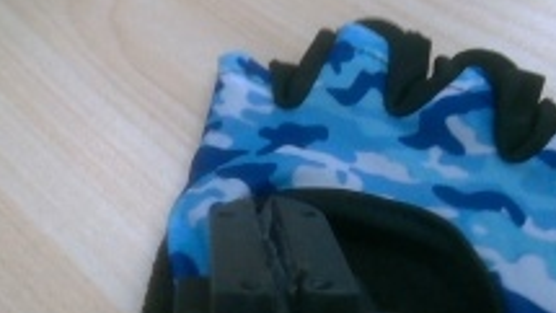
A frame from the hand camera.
The camera sees the surface at (197, 177) at a depth of 11cm.
Relative to the camera, the surface at (446, 228) sits at a depth of 11cm.
The surface at (125, 210) lies at roughly 13cm from the camera.
The distance between the lens and the surface at (102, 58) is 15cm.
